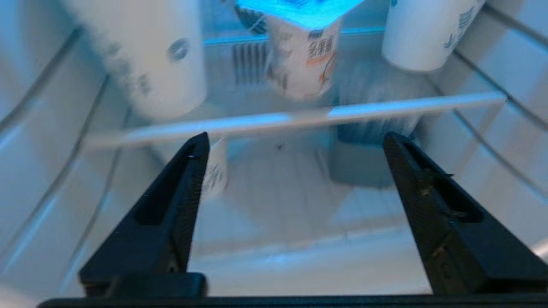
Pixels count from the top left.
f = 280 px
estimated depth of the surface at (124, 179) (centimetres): 22
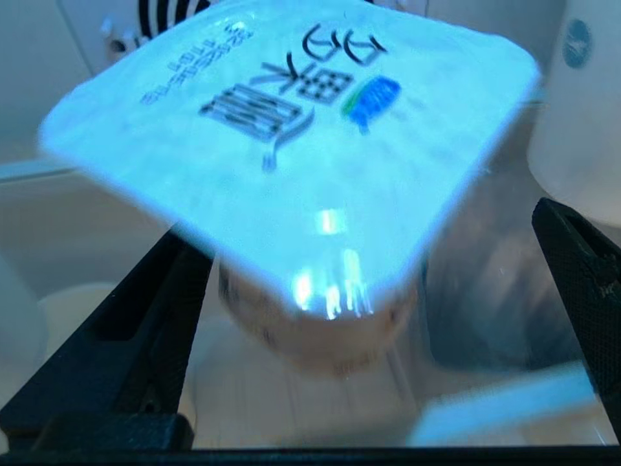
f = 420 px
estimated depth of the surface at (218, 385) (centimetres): 25
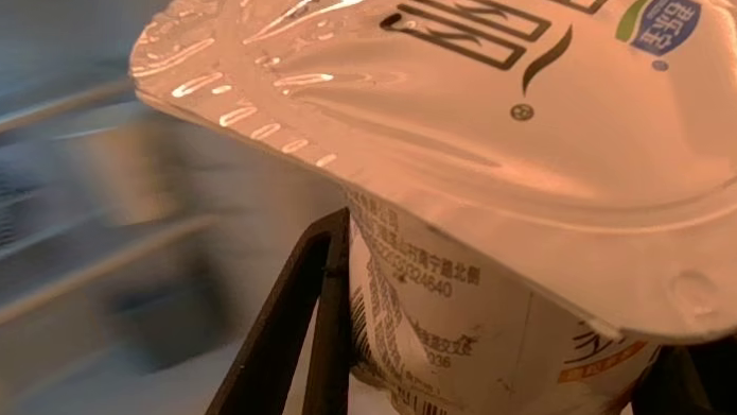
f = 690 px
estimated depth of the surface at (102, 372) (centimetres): 65
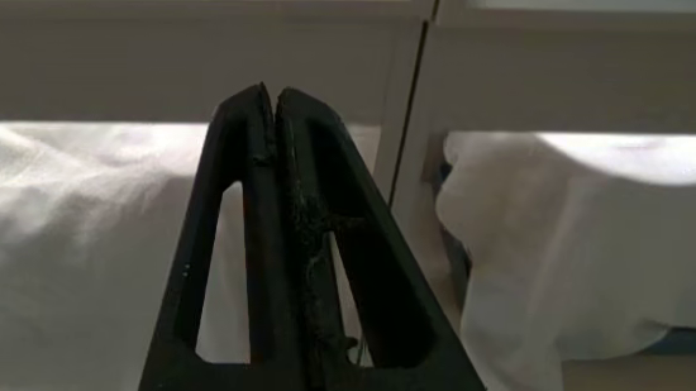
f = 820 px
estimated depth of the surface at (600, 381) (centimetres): 91
